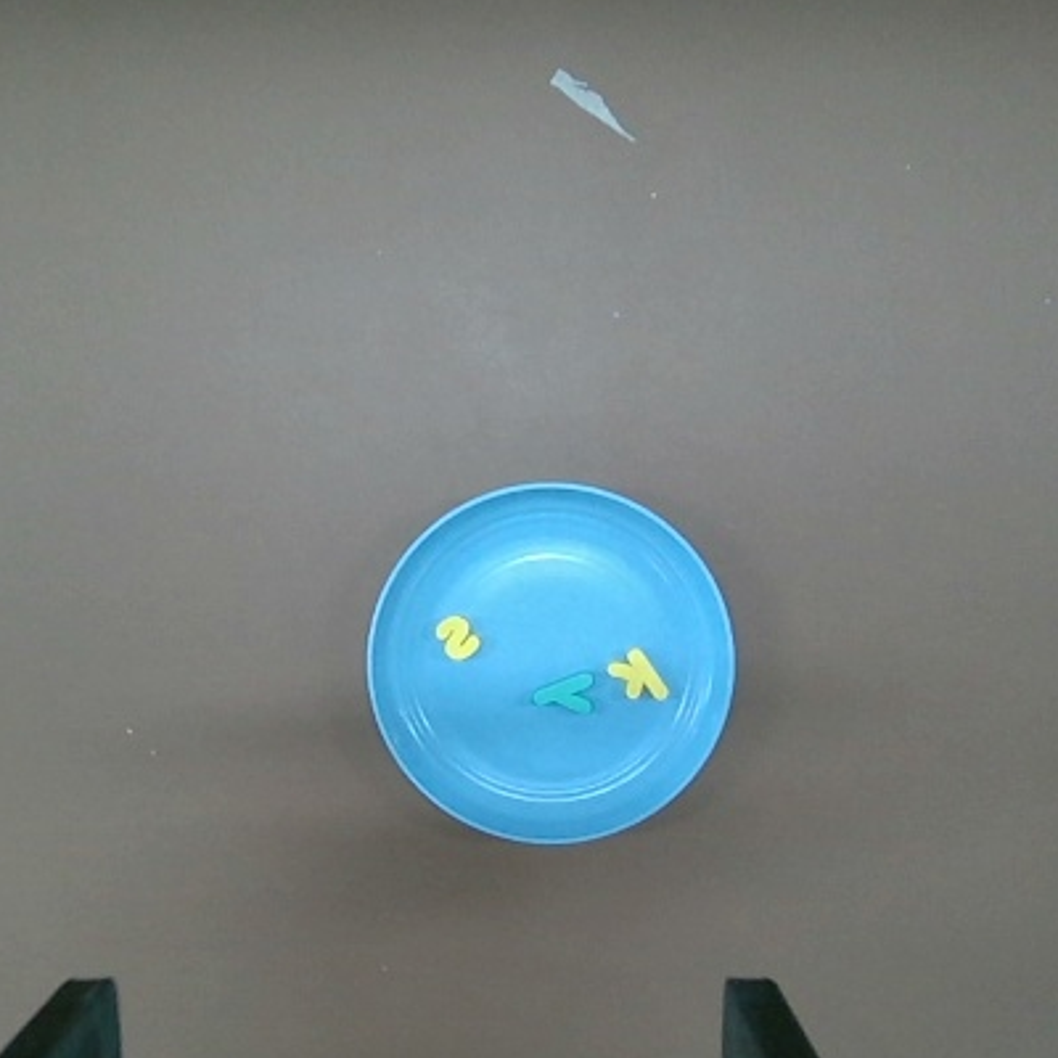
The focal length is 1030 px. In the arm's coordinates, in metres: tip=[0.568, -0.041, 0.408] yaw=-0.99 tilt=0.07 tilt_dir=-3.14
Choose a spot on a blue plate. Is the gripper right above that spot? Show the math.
Blue plate: at (548, 630)
Where the gripper would land: (499, 618)
Offset right in the image ≈ 0.026 m
Offset up in the image ≈ -0.008 m
Image right, in the arm's axes = (cos(yaw), sin(yaw)) = (cos(-0.99), sin(-0.99)) = (0.549, -0.836)
Image up, in the arm's axes = (-sin(yaw), cos(yaw)) = (0.836, 0.549)
Move = offset right × image right + offset up × image up = 0.026 × (0.549, -0.836) + (-0.008) × (0.836, 0.549) = (0.008, -0.026) m
New position = tip + move = (0.568, -0.041) + (0.008, -0.026) = (0.576, -0.067) m
Length of the move = √(0.008² + (-0.026)²) = 0.027 m
Lined up (within 0.02 m)? 0.027 ≥ 0.02, so no
